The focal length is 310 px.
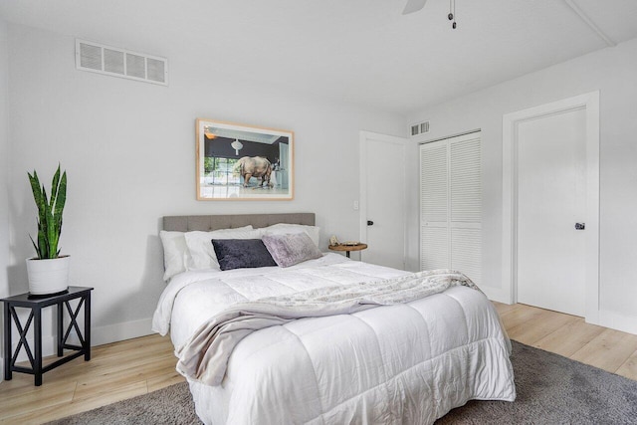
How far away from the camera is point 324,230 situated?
3.96m

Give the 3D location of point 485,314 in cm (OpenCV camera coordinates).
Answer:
(100, 61, 184)

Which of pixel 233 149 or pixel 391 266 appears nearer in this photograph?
pixel 233 149

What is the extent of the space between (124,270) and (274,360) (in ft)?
7.30

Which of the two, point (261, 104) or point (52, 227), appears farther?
point (261, 104)

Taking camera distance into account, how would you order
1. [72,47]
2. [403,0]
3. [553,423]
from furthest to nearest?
1. [72,47]
2. [403,0]
3. [553,423]

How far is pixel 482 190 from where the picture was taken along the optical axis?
3.86 metres

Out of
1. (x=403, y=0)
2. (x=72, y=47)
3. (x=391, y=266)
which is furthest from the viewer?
(x=391, y=266)

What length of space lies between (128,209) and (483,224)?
392 centimetres

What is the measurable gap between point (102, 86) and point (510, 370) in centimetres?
368

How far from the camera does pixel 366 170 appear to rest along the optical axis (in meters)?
4.31

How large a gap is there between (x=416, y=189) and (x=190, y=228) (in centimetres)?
325

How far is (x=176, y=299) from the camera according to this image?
86.0 inches

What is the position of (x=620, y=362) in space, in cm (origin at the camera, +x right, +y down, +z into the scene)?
(220, 110, 224)

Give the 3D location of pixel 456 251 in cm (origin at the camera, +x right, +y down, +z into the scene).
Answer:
(188, 53, 419)

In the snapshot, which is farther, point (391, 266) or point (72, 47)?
point (391, 266)

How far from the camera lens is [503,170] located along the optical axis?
11.9 ft

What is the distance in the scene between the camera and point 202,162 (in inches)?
121

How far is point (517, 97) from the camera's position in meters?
3.48

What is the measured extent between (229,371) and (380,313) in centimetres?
76

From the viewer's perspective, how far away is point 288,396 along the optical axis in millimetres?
1141

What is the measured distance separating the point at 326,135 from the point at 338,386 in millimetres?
3192

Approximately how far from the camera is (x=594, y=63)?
293cm
